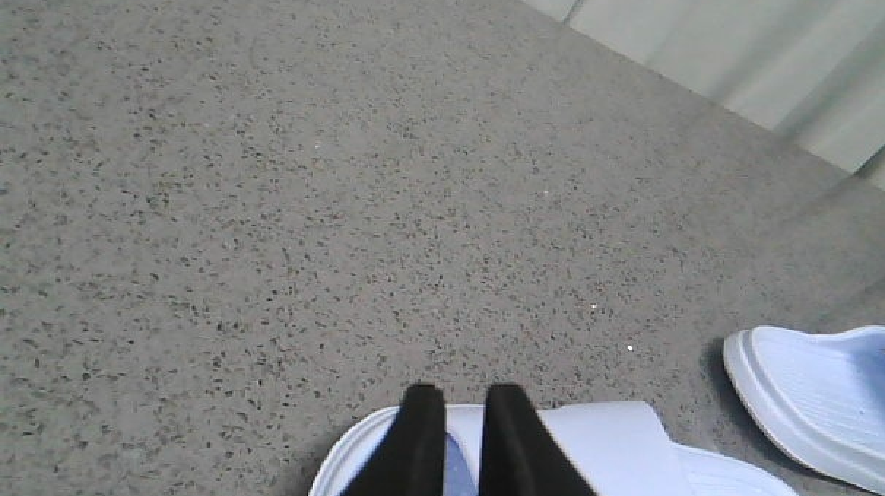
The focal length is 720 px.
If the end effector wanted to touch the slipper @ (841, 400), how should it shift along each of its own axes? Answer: right by 22 cm; down by 16 cm; forward by 26 cm
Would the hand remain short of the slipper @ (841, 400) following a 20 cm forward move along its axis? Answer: yes
